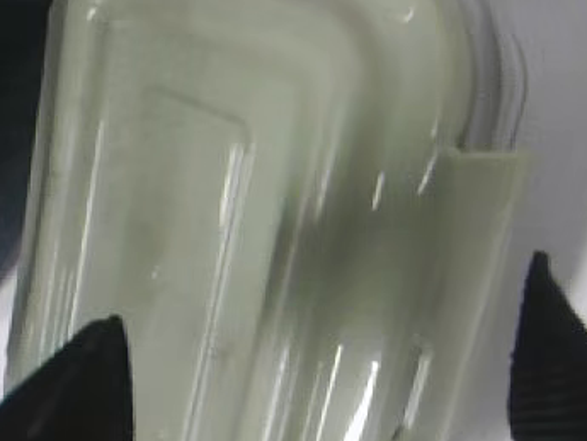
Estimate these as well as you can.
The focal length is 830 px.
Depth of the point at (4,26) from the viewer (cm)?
About 22 centimetres.

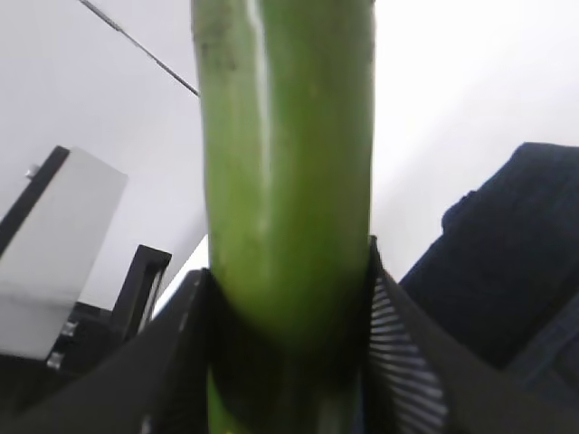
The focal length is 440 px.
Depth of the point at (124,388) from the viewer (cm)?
About 7 centimetres.

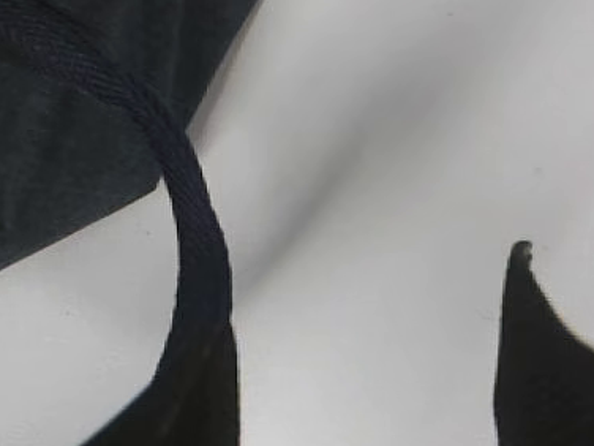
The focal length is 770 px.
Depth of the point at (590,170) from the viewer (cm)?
About 37 centimetres.

